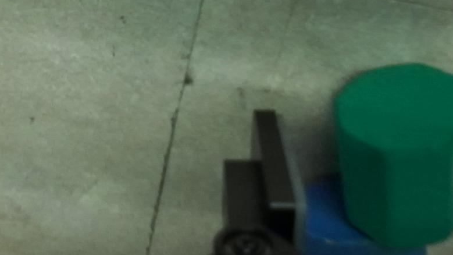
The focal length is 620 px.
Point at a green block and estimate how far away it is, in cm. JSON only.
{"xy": [406, 108], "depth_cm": 17.1}
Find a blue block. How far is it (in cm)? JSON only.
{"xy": [336, 245], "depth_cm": 19.6}
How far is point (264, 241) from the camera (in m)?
0.107
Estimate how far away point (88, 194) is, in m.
0.232
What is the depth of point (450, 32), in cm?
17.9
